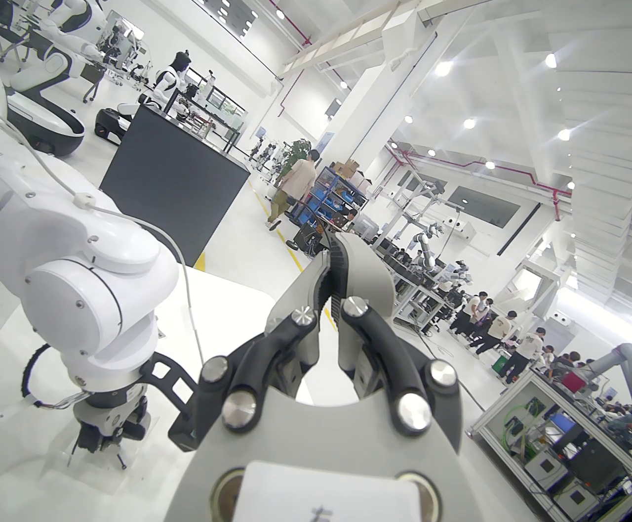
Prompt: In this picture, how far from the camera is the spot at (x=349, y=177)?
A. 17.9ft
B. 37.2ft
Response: A

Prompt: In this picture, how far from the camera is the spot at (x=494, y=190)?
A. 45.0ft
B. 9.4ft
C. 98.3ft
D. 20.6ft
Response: D

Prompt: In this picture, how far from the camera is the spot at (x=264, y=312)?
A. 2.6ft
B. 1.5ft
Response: A

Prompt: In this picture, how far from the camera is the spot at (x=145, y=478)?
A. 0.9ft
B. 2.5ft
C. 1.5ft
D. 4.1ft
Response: A

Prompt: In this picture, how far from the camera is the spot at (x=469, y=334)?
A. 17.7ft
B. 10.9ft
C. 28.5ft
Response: A

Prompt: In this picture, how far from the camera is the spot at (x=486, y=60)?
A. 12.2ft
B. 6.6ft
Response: A

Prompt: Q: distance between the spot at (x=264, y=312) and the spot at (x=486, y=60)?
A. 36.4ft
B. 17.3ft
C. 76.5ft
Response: B

